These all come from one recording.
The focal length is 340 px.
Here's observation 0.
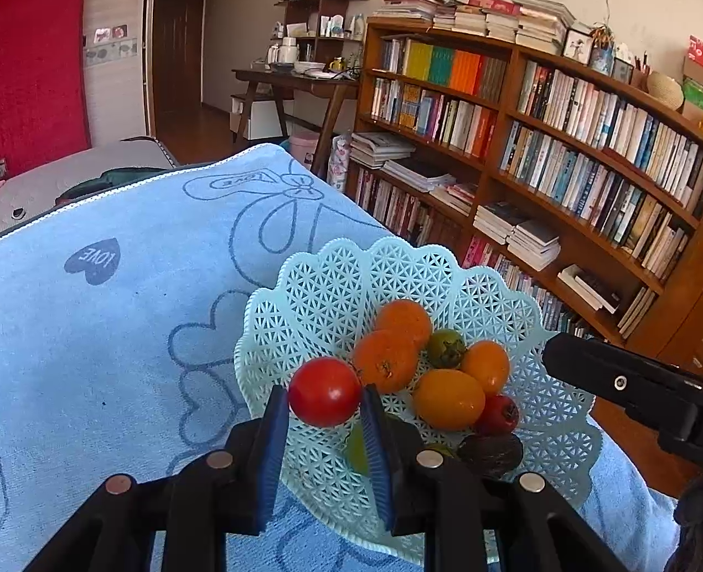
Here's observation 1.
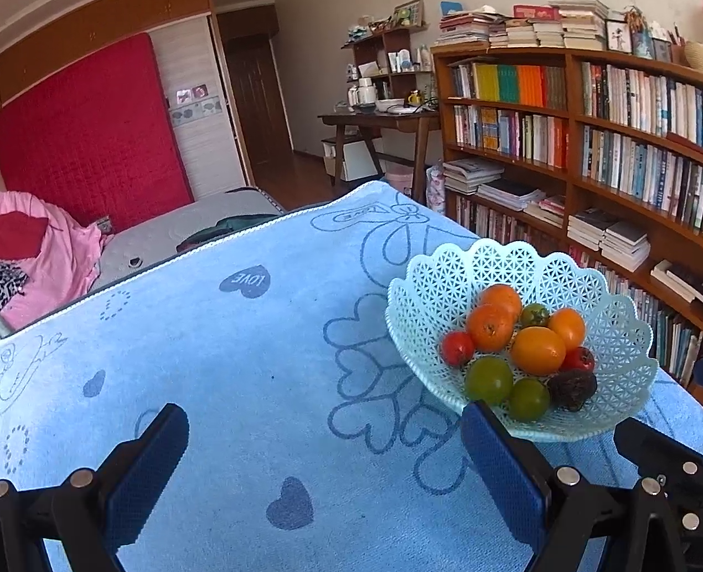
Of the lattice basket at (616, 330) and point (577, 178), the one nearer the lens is the lattice basket at (616, 330).
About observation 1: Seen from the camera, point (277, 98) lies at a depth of 491 centimetres.
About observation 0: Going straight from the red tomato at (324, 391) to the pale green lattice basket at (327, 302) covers 12 centimetres.
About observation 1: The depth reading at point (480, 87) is 143 centimetres.
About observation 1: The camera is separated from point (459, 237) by 43 centimetres.
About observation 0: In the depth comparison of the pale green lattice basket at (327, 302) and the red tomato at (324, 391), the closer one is the red tomato.
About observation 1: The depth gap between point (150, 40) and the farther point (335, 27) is 64 centimetres.
